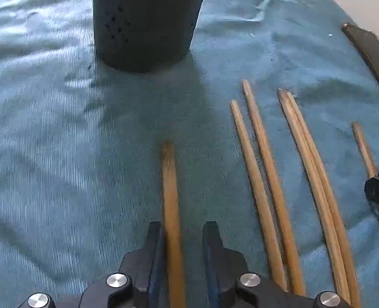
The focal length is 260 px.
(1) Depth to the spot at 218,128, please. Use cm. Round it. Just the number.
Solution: 17
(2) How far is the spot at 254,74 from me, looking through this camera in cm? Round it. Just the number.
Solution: 20
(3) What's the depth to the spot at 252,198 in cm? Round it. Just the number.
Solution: 15
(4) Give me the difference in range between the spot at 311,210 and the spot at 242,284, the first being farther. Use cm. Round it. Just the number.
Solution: 8
